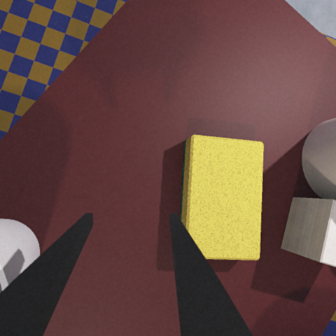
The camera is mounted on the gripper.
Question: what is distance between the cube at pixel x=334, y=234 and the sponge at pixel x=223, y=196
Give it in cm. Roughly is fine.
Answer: Roughly 9 centimeters.

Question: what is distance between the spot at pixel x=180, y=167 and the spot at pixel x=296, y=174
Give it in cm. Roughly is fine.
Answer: Roughly 12 centimeters.

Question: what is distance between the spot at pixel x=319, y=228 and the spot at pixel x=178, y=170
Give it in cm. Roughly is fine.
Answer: Roughly 13 centimeters.

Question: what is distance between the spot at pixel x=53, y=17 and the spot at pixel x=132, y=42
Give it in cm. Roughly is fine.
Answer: Roughly 7 centimeters.

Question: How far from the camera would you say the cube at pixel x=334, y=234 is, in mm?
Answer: Roughly 226 millimeters.

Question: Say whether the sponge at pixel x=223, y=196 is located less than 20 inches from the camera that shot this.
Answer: Yes.

